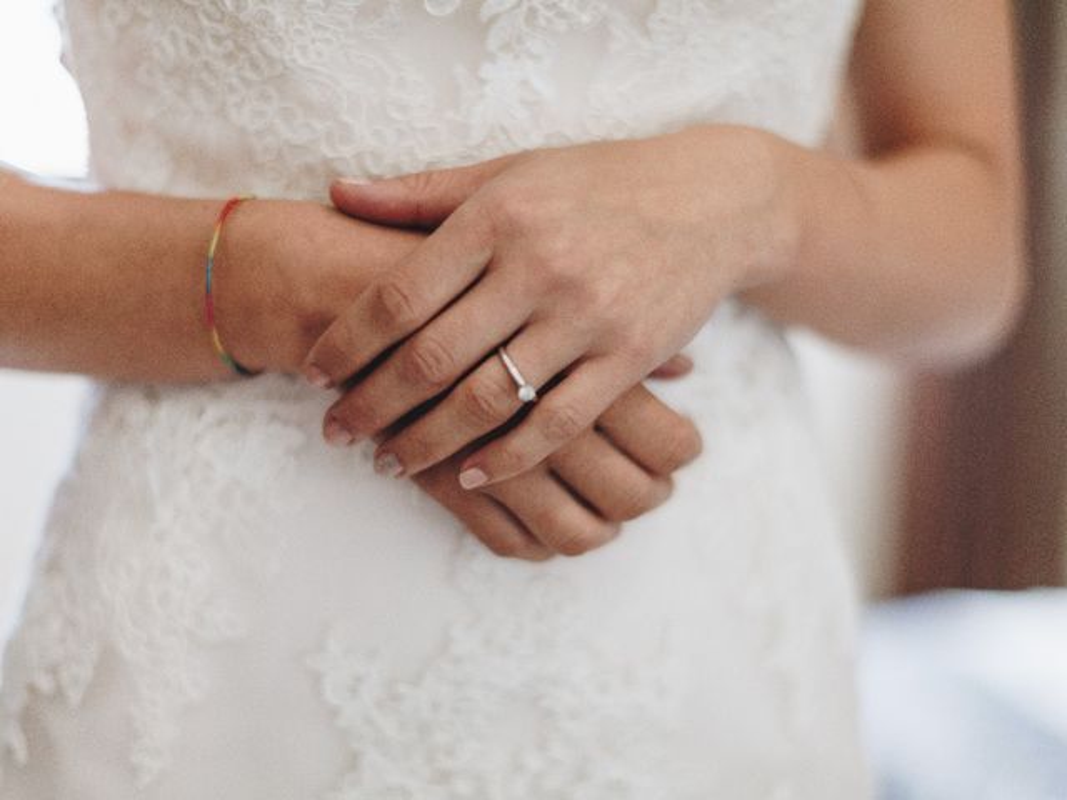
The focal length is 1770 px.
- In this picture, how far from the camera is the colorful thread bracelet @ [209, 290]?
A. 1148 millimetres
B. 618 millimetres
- B
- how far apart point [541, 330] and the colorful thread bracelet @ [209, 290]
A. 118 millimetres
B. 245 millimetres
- A
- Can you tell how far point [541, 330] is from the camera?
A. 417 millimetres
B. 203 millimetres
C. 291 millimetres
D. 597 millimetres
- D
